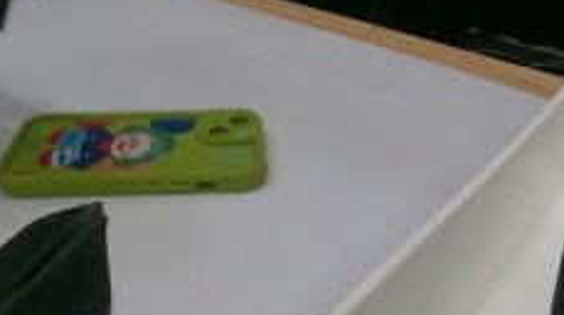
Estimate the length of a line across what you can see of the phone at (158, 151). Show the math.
Physical span ≈ 14.9 cm
Opposite edges: (3, 156), (264, 149)
Apparent span = √((264 - 3)² + (156 - 149)²) = 261 px
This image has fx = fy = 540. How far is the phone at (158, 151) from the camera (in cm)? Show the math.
Depth = focal length · physical span / apparent span = 540 · 14.9 / 261 = 30.8 cm
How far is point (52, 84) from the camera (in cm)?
40.7
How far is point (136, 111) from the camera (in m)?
0.353
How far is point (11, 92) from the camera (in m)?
0.396
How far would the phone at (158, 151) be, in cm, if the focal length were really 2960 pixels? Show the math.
Depth = focal length · physical span / apparent span = 2960 · 14.9 / 261 = 169.0 cm
